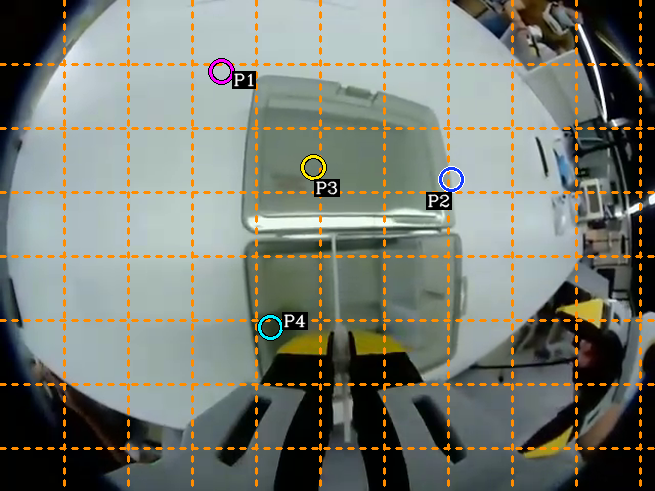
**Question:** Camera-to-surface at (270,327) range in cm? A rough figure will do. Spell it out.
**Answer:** Sixteen centimetres

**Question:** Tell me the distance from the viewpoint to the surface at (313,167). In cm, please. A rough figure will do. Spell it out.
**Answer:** Fifteen centimetres

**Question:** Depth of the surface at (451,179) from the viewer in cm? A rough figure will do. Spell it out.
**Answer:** Twenty-two centimetres

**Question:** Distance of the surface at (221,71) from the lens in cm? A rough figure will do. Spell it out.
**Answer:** Fifteen centimetres

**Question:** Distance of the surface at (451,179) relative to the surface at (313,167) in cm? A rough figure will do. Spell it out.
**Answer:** Seventeen centimetres

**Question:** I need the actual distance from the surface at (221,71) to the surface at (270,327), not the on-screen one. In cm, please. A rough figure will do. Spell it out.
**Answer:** Twenty-five centimetres

